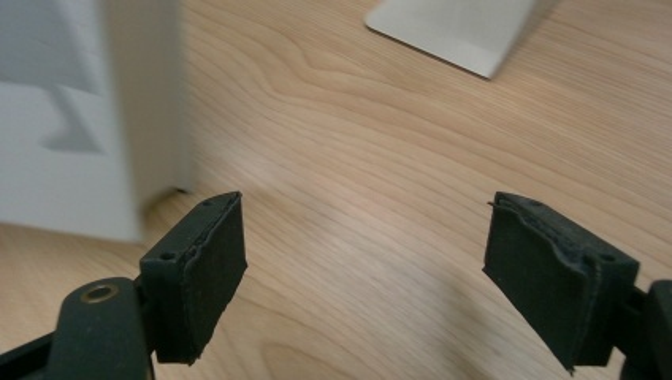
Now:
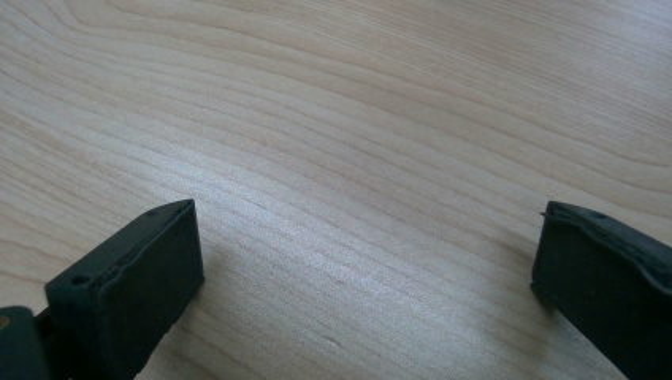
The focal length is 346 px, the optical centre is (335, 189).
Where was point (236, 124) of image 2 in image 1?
[403, 194]
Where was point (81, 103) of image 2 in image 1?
[278, 160]
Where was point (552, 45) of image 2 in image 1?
out of view
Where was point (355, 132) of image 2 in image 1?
hidden
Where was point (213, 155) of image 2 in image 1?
[383, 220]
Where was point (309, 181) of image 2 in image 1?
[466, 254]
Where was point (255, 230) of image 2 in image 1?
[420, 291]
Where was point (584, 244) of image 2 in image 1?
on the gripper
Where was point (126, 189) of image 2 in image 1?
[314, 238]
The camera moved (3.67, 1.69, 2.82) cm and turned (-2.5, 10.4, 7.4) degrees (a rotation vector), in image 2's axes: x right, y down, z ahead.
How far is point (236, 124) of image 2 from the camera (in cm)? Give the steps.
Match in image 1: (403, 194)
Lens distortion: small
With the camera's turn undone = (403, 194) rotated by (2.5, -10.4, -7.4) degrees = (339, 174)
Shift in x = 339 − 236 = 103 px
Pixels from centre = 339 − 335 = 4 px
Depth = (focal length × move right − pixels from centre × move ahead) ÷ shift = (346 × 3.67 − 4 × 2.82) ÷ 103 = (1269.82 − 11.28) ÷ 103 = 1258.54 ÷ 103 = 12.2 cm
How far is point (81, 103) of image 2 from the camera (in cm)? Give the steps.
Match in image 1: (278, 160)
Lens distortion: small
With the camera's turn undone = (278, 160) rotated by (2.5, -10.4, -7.4) degrees = (206, 155)
Shift in x = 206 − 81 = 125 px
Pixels from centre = 206 − 335 = -129 px
Depth = (focal length × move right − pixels from centre × move ahead) ÷ shift = (346 × 3.67 − (-129) × 2.82) ÷ 125 = (1269.82 − (-363.78)) ÷ 125 = 1633.6 ÷ 125 = 13.1 cm
